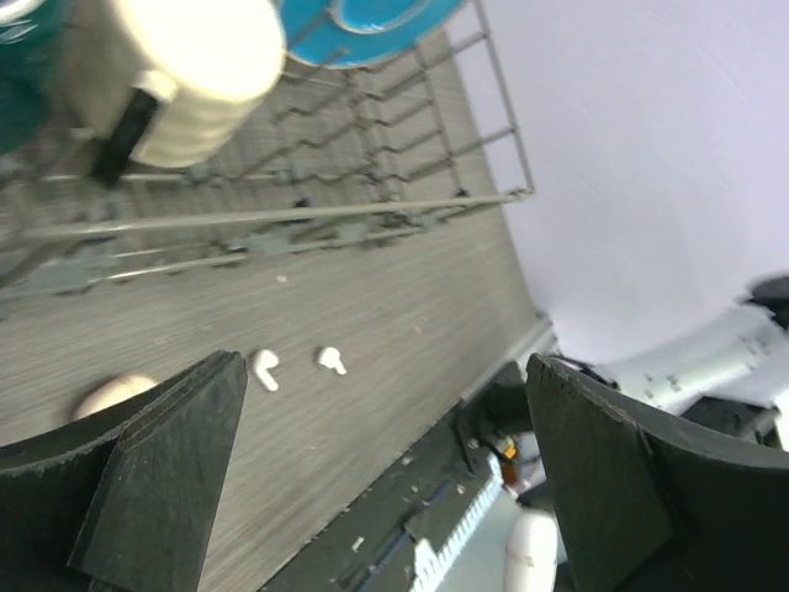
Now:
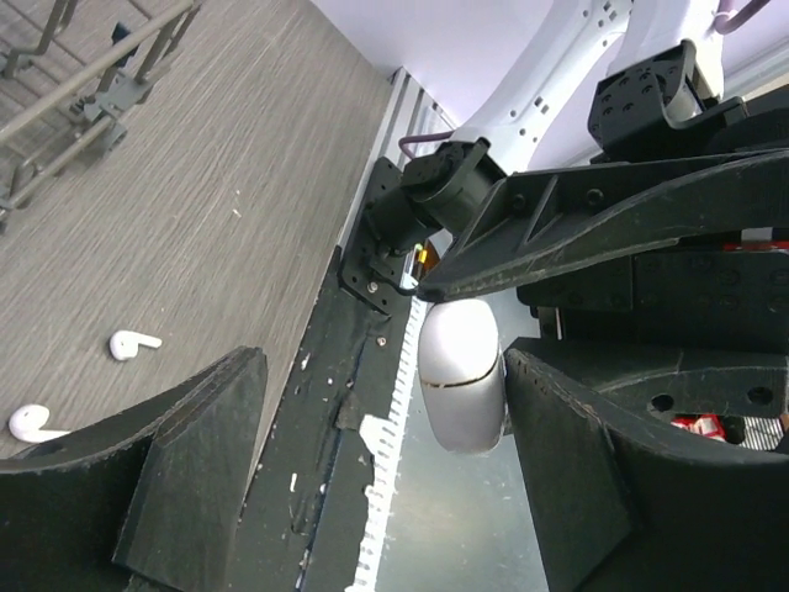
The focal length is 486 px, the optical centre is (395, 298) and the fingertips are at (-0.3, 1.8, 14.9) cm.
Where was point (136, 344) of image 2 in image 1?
[335, 362]
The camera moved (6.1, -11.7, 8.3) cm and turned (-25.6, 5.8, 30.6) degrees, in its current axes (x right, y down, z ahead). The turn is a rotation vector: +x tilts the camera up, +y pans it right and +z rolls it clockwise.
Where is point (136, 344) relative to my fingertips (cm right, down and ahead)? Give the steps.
In image 1: (335, 362)
Lens distortion: small
Corrected for the turn = (335, 362) rotated by (25.6, -5.8, -30.6) degrees = (268, 186)
Shift in y = 186 - 344 = -158 px
Pixels from centre = 186 - 298 = -112 px
Depth = (focal length · move down - pixels from centre · move ahead) / shift = (486 · (-11.7) - (-112) · 8.3) / (-158) = (-5686.2 - (-929.6)) / (-158) = -4756.6 / (-158) = 30.1 cm
Right of the camera ≈ -16.2 cm
Down from the camera ≈ 2.9 cm
Offset = (right, down, depth) - fingertips = (-16.2, 2.9, 30.1) - (-0.3, 1.8, 14.9) = (-15.9, 1.1, 15.2) cm
Between the fingers? no
